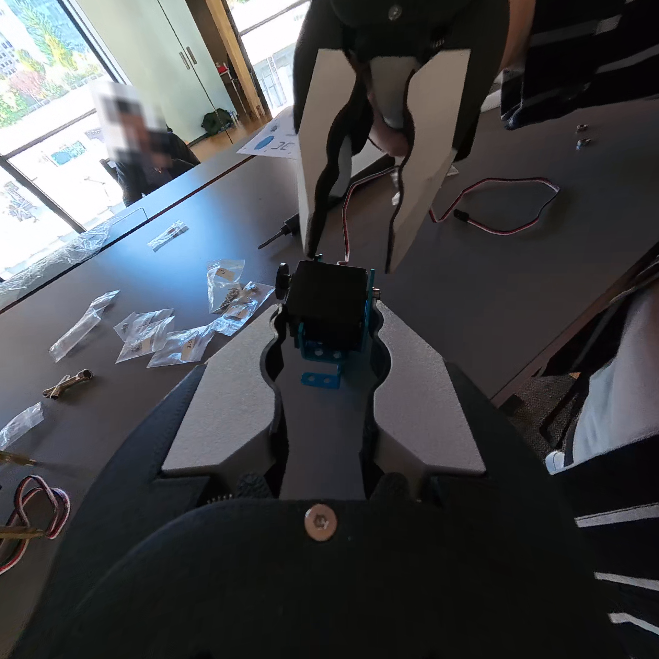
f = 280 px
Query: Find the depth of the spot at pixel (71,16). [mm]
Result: Relative to the camera, the spot at pixel (71,16) sits at a depth of 2124 millimeters.
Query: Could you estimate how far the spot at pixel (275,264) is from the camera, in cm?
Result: The distance between the lens and the spot at pixel (275,264) is 28.9 centimeters.
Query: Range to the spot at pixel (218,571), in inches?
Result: Along the camera's viewing axis, the spot at pixel (218,571) is 1.7 inches out.
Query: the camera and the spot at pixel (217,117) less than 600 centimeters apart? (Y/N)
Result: Y
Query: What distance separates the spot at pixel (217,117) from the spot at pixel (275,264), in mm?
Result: The spot at pixel (217,117) and the spot at pixel (275,264) are 4217 millimeters apart.
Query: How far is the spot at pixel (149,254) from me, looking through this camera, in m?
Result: Along the camera's viewing axis, the spot at pixel (149,254) is 0.410 meters out.
